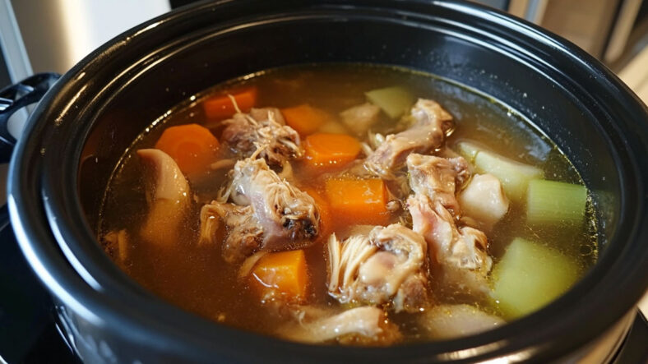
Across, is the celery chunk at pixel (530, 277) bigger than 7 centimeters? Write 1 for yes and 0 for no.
0
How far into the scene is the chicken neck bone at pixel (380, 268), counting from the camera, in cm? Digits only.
40.5
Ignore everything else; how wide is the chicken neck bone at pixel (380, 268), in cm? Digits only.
4.4
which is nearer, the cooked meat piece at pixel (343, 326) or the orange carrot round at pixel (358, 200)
cooked meat piece
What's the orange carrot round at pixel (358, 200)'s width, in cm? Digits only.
3.2
